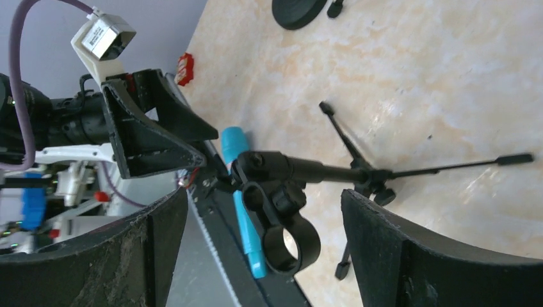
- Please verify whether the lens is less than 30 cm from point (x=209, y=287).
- No.
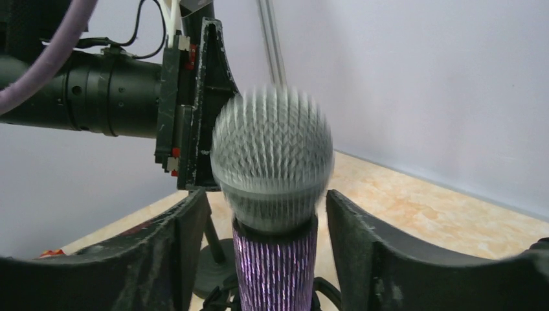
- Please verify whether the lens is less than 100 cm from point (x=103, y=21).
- Yes.
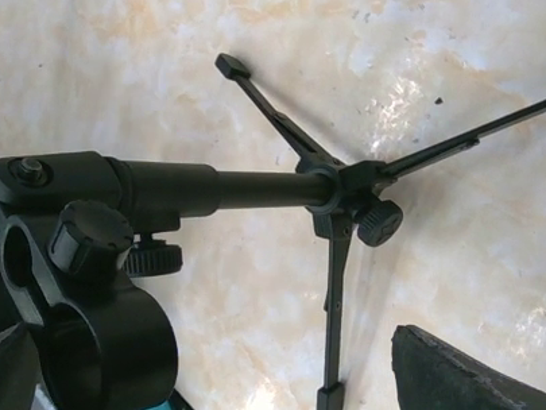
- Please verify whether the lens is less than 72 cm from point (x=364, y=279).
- Yes.
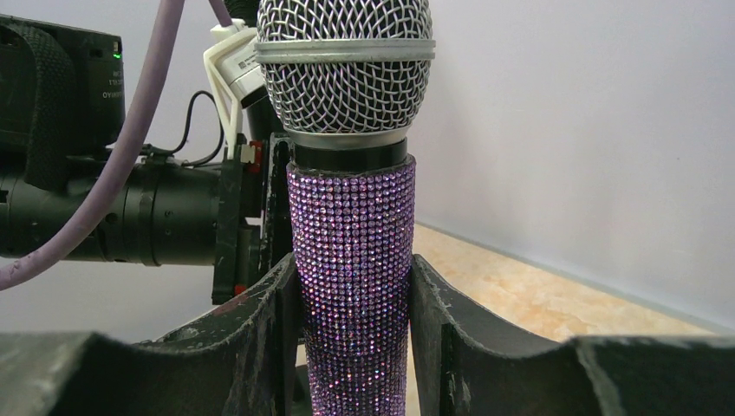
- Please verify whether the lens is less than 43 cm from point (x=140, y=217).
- Yes.
